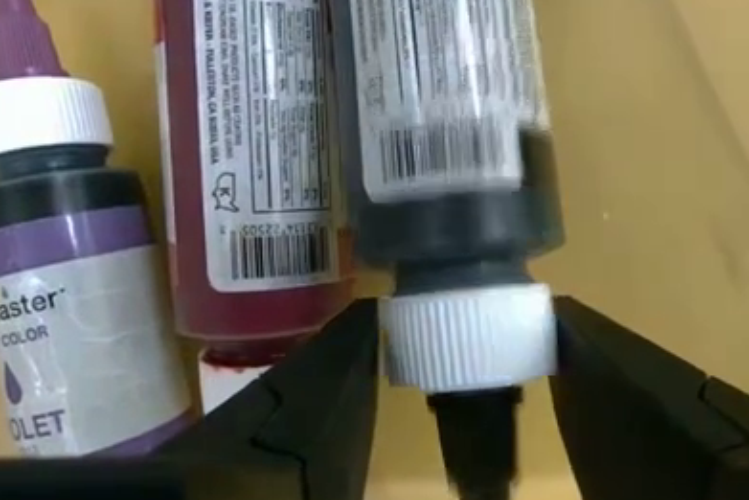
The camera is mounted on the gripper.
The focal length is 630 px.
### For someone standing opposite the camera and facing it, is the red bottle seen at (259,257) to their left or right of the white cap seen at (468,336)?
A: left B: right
B

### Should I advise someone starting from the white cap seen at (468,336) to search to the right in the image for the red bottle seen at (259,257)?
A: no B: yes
A

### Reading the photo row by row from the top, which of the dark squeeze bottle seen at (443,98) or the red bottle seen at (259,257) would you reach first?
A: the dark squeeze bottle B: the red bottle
A

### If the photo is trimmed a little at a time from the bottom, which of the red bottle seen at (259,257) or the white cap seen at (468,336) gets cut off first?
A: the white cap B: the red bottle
A

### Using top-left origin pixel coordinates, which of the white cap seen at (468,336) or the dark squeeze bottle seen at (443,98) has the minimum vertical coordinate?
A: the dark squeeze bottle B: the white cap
A

